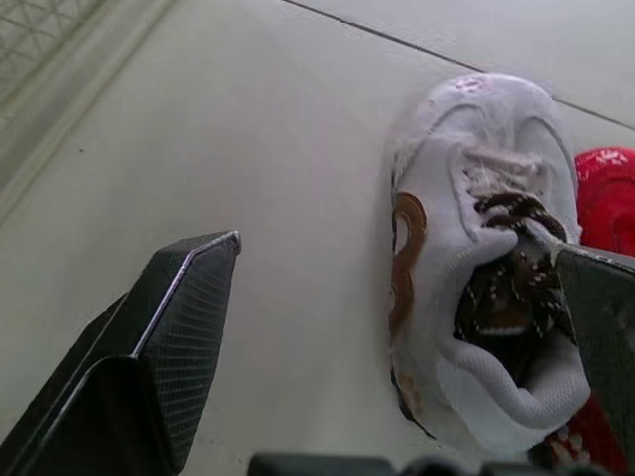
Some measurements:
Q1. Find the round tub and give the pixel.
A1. not visible

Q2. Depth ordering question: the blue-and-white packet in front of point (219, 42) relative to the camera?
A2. not in the image

Q3. Where in the image do you see the small white shoe, and how far from the camera (in m)?
A3. (473, 259), 0.135 metres

